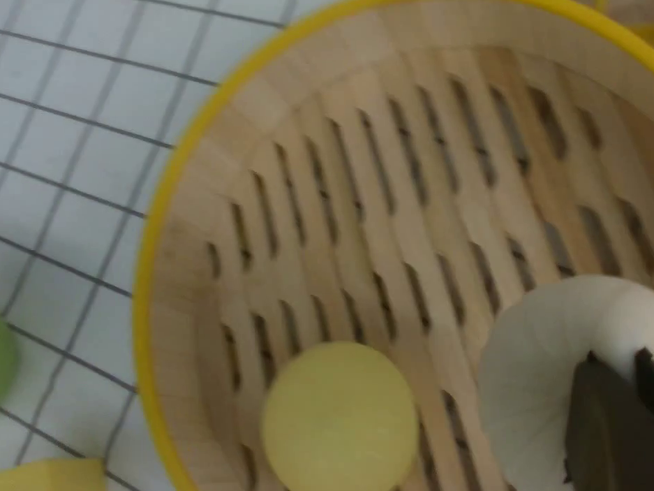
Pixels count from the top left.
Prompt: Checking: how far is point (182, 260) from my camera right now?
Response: 27.2 cm

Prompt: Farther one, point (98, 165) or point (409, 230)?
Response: Point (98, 165)

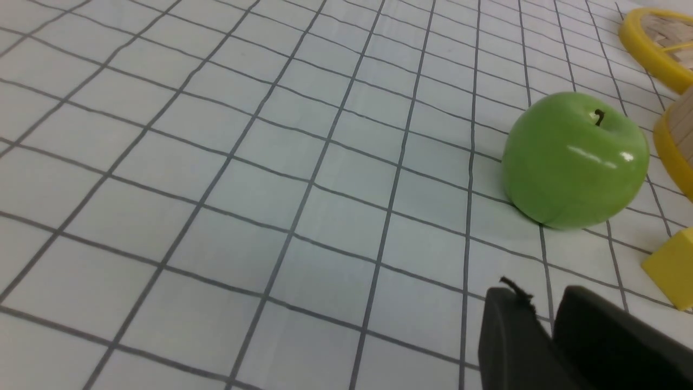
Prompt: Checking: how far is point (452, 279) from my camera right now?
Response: 25.6 cm

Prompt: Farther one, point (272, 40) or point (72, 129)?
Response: Point (272, 40)

